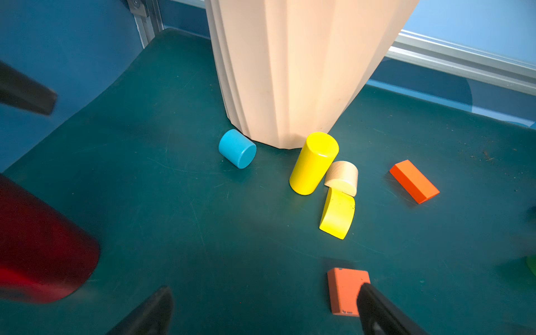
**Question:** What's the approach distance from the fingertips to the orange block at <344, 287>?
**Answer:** 2.9 cm

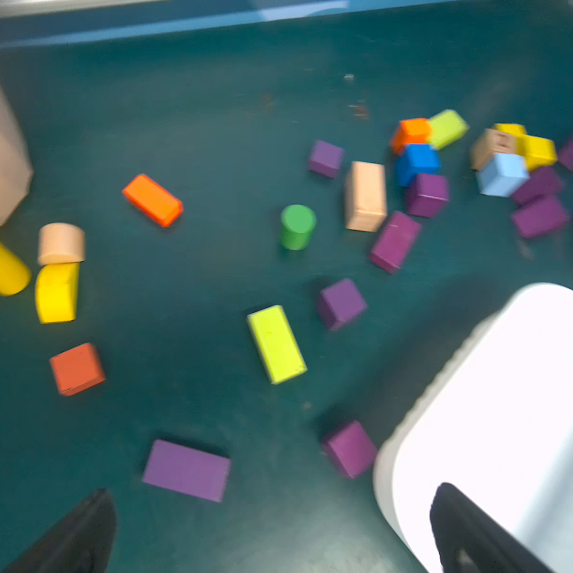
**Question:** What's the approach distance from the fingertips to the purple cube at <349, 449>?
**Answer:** 11.1 cm

